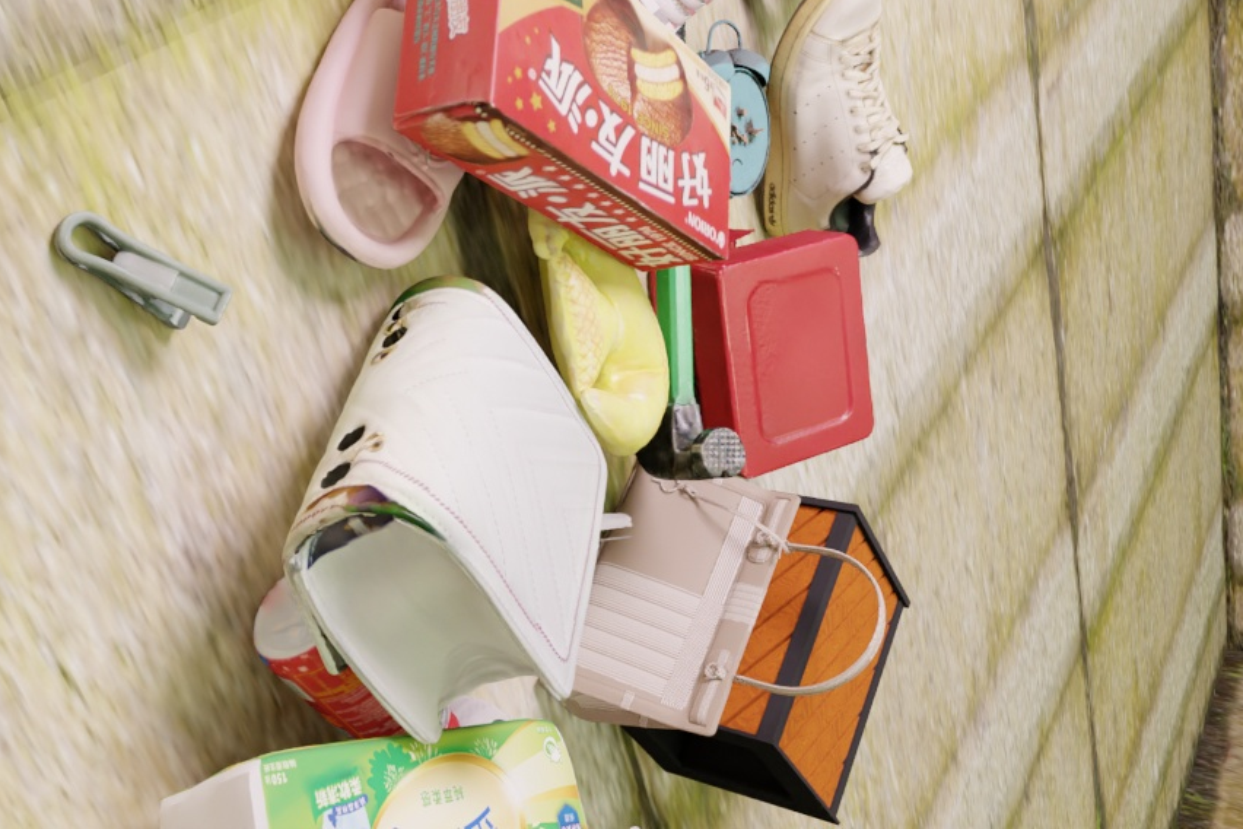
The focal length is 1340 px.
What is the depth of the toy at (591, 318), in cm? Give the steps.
Endpoints: (565, 228), (623, 458)
Actual span ~ 14.0 cm
Span in the image = sqrt((623 - 565)**2 + (458 - 228)**2) = 237 px
Depth = focal length * actual span / span in the image = 1340 * 14.0 / 237 = 79.2 cm
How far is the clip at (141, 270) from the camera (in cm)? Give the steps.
Endpoints: (56, 228), (220, 318)
Actual span ~ 8.0 cm
Span in the image = sqrt((220 - 56)**2 + (318 - 228)**2) = 187 px
Depth = focal length * actual span / span in the image = 1340 * 8.0 / 187 = 57.3 cm
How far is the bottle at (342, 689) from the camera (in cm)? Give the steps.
Endpoints: (275, 582), (393, 735)
Actual span ~ 9.8 cm
Span in the image = sqrt((393 - 275)**2 + (735 - 582)**2) = 193 px
Depth = focal length * actual span / span in the image = 1340 * 9.8 / 193 = 68.0 cm
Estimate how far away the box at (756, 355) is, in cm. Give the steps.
Endpoints: (756, 243), (756, 476)
Actual span ~ 16.5 cm
Span in the image = 476 - 243 = 233 px
Depth = focal length * actual span / span in the image = 1340 * 16.5 / 233 = 94.9 cm
